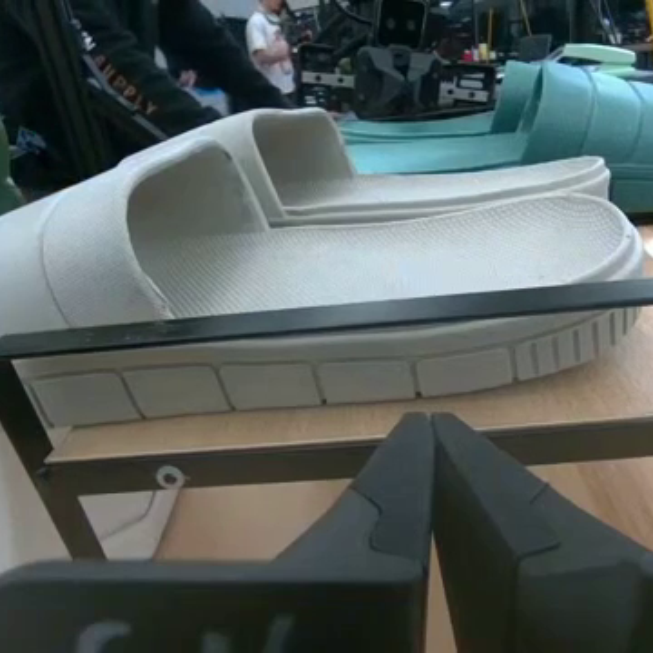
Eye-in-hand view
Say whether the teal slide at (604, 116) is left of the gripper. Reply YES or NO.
NO.
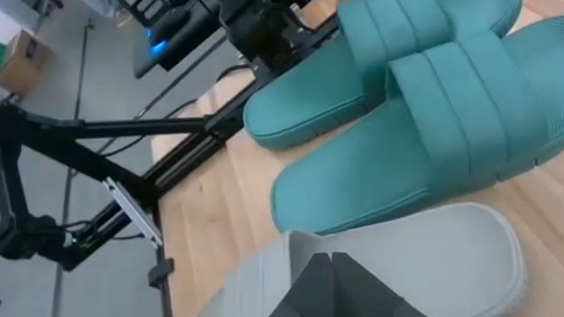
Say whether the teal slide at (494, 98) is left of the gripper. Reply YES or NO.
NO.
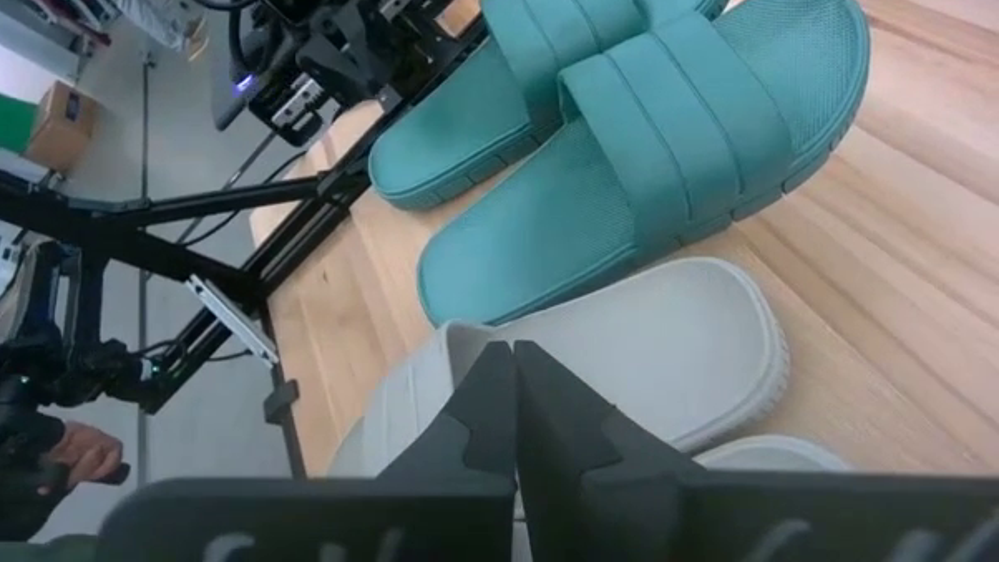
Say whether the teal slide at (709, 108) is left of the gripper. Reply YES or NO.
NO.
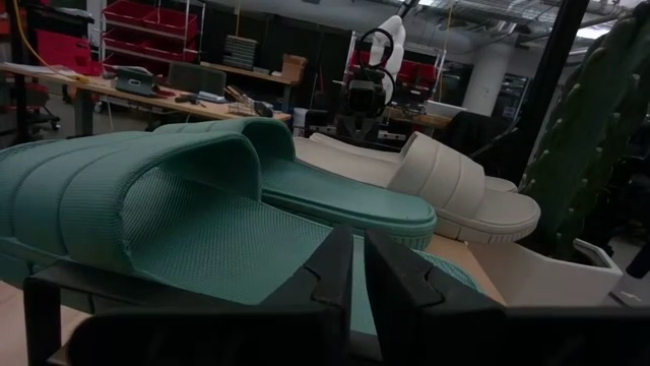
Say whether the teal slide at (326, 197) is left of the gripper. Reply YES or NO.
YES.
